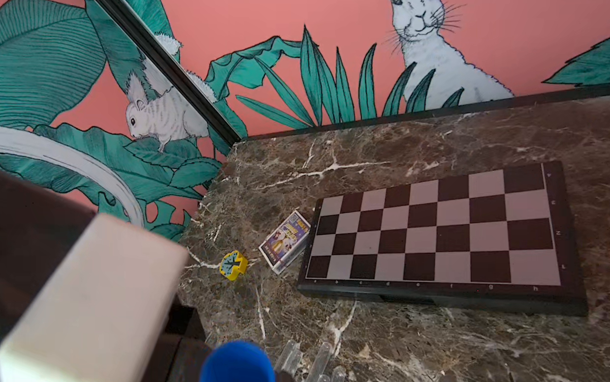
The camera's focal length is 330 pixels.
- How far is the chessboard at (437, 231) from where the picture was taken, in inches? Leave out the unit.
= 16.3
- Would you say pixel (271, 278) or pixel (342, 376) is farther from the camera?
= pixel (271, 278)
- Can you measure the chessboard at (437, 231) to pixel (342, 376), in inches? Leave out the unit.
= 7.4
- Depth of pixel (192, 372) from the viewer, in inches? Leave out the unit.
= 4.4
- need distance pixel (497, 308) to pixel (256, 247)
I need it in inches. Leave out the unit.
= 14.1
